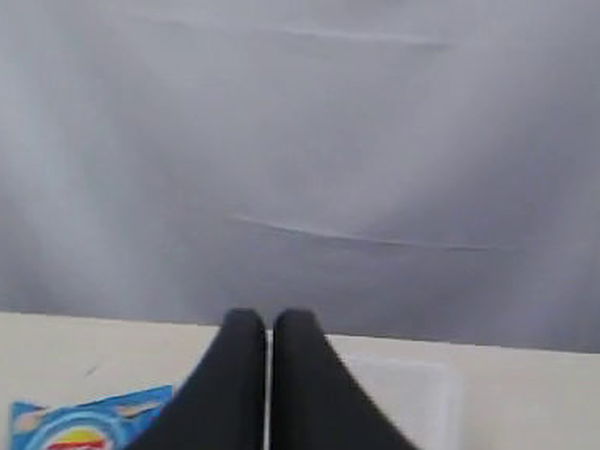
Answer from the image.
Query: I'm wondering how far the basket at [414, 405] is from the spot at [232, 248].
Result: around 23.5 in
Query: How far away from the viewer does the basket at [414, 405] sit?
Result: around 22.3 in
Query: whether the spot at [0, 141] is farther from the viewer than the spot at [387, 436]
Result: yes
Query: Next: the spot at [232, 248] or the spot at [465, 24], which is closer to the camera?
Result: the spot at [465, 24]
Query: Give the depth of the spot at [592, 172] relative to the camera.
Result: around 38.2 in
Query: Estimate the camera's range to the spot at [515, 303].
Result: around 43.4 in
